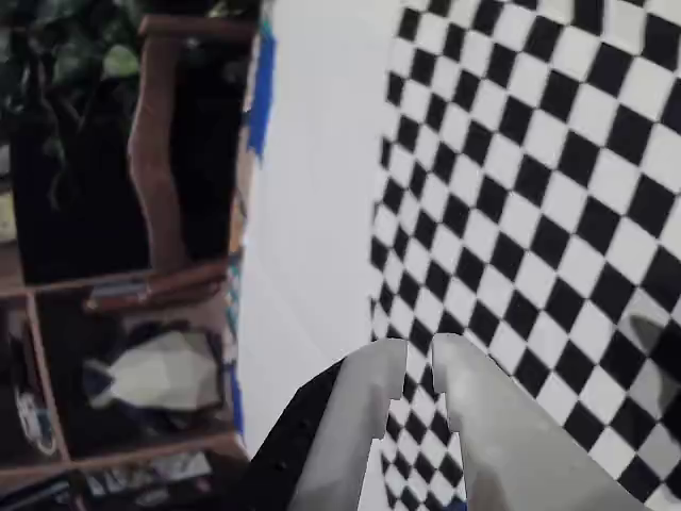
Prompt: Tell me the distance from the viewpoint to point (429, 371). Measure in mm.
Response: 337

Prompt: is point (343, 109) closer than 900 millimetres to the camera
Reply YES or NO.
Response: YES

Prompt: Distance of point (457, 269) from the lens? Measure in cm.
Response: 30.3

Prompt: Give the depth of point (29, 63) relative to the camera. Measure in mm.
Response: 703

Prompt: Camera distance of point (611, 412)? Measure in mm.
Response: 223

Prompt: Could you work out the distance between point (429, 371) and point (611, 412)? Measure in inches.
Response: 5.3

